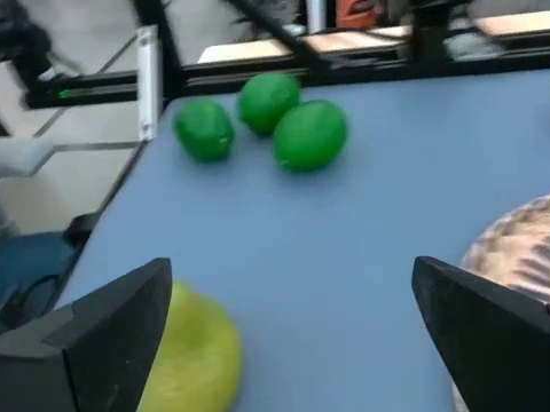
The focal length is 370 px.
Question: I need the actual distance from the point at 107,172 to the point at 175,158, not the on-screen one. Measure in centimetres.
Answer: around 141.0 cm

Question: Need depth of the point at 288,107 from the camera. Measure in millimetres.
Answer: around 420 mm

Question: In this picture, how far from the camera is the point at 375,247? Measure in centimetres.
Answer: around 31.8 cm

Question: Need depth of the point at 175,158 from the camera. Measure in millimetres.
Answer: around 453 mm

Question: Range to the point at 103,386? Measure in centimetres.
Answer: around 6.7 cm

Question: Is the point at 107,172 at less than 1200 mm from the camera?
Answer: no

